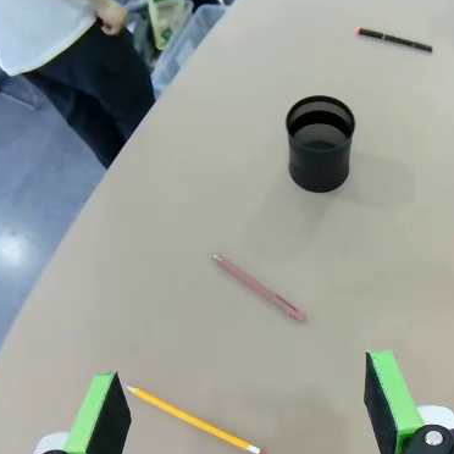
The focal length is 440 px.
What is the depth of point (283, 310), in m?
0.531
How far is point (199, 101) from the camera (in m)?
0.664
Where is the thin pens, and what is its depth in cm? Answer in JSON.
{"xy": [261, 289], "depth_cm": 54.0}
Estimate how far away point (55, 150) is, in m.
1.909
